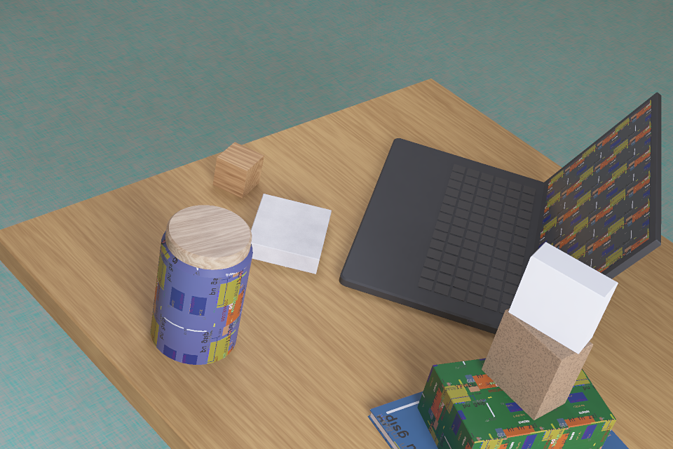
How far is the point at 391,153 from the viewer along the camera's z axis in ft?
4.546

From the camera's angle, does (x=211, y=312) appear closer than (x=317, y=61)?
Yes

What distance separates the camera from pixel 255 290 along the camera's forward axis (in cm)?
114.8

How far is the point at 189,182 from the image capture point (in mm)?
1273

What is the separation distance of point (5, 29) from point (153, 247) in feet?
5.422

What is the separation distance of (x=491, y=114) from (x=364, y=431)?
1.838 metres

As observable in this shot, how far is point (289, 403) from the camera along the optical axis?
1031 mm

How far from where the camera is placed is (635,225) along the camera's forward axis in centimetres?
110.2

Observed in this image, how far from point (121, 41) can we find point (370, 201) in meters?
1.566

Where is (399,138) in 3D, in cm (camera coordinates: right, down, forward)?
(8.4, -11.5, 141.7)

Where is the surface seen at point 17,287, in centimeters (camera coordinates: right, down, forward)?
(-58.2, 11.5, 193.9)

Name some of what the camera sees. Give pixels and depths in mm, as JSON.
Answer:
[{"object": "box", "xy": [499, 421], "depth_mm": 966}]

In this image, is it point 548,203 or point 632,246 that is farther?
point 548,203

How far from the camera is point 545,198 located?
1.362 m

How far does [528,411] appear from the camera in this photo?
976 mm

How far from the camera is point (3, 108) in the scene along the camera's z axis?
7.741ft

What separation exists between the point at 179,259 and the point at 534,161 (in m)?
0.654

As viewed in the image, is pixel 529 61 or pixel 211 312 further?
pixel 529 61
